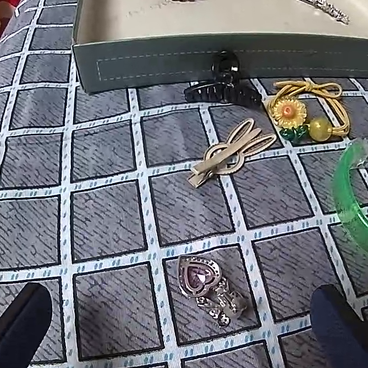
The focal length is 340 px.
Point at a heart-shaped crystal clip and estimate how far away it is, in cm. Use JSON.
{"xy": [206, 285], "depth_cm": 13.5}
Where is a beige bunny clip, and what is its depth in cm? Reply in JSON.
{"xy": [231, 154], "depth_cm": 17.3}
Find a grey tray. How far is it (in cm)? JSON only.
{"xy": [259, 58], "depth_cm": 19.6}
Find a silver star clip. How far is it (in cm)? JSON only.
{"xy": [322, 4], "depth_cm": 27.5}
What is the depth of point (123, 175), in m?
0.17
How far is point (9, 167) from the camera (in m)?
0.17
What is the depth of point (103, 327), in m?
0.13
